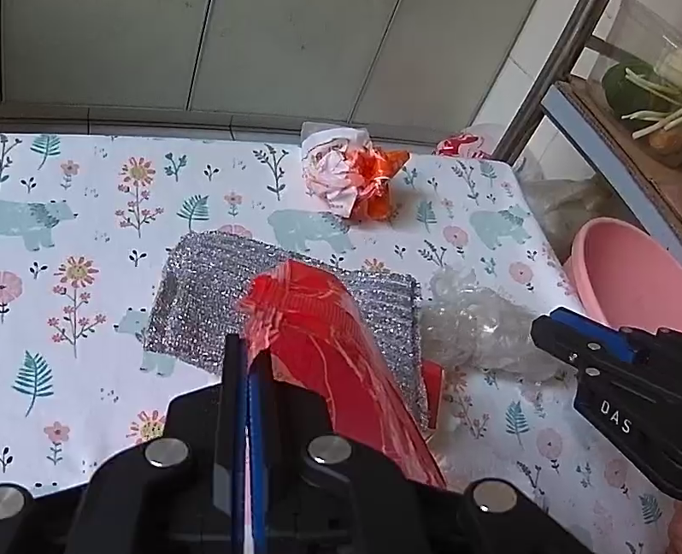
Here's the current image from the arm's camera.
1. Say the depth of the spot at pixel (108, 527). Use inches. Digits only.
2.4
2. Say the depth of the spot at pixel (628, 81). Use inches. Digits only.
22.8
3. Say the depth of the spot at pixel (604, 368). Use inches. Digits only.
8.8
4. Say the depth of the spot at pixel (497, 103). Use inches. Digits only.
51.2
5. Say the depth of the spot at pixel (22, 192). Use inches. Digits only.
10.4
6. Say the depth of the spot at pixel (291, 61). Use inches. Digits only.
41.3
